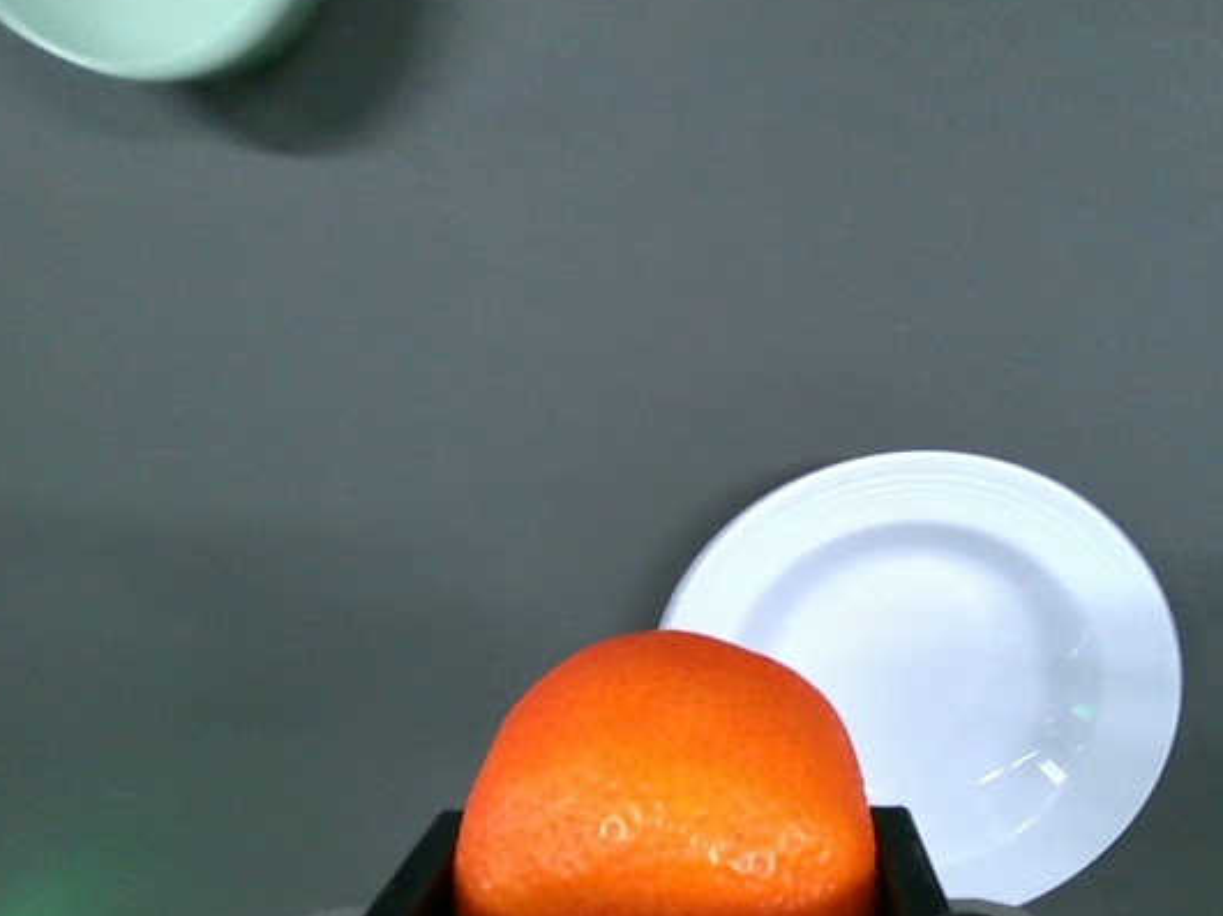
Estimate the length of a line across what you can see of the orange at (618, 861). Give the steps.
Real span ≈ 6.2 cm
Edge pixels: (453, 861), (875, 861)
Span in pixels = 875 - 453 = 422 px
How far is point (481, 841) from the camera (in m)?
0.128
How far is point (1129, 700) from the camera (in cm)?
37.5
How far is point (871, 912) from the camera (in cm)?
13.3
